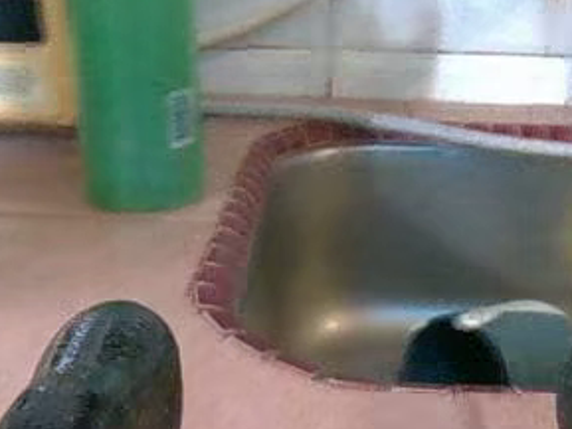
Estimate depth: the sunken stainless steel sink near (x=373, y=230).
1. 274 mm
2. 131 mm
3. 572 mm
3
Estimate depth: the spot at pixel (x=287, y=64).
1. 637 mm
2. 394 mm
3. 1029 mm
1
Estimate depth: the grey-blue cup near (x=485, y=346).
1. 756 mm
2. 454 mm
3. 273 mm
2
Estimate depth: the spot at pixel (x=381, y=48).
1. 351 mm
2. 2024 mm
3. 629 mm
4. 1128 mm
3
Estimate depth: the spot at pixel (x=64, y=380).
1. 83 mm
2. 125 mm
1
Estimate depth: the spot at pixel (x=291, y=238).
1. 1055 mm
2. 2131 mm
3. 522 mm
3
